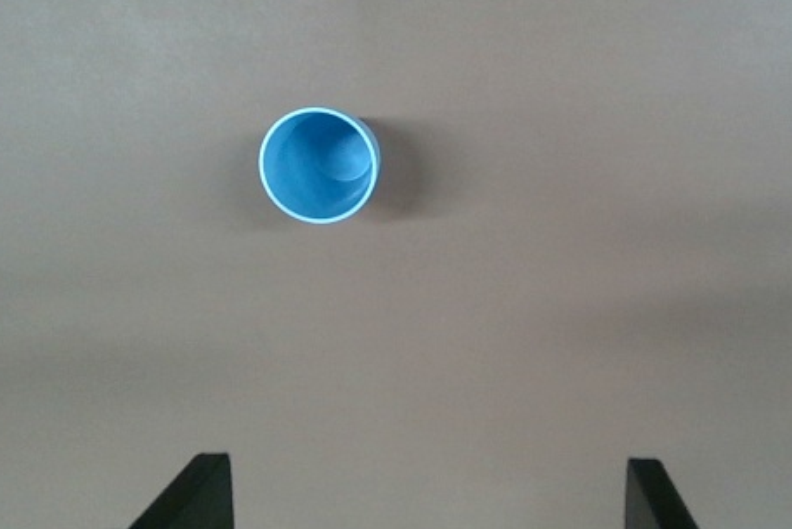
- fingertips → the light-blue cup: 41.8 cm.
